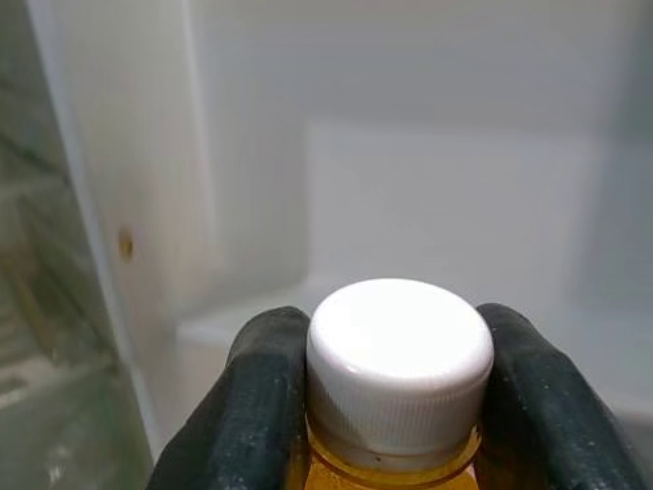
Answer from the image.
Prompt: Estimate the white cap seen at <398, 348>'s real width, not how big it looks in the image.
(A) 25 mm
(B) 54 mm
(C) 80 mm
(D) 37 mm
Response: (A) 25 mm

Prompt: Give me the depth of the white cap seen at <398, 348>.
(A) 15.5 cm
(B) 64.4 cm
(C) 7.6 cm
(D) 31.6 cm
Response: (C) 7.6 cm

